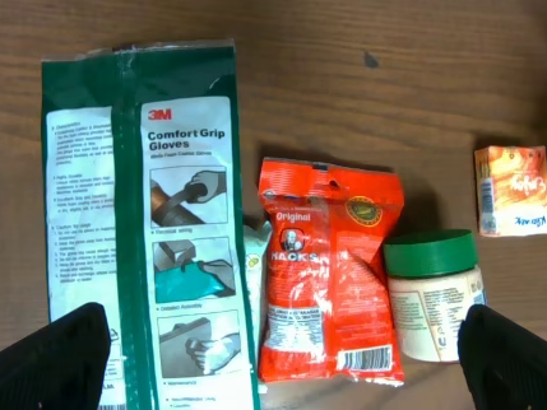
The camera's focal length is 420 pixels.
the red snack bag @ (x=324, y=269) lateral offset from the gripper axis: right: 3.1 cm
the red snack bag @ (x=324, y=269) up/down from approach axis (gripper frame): down: 11.2 cm
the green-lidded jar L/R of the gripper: right
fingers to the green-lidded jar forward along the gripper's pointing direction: 14.6 cm
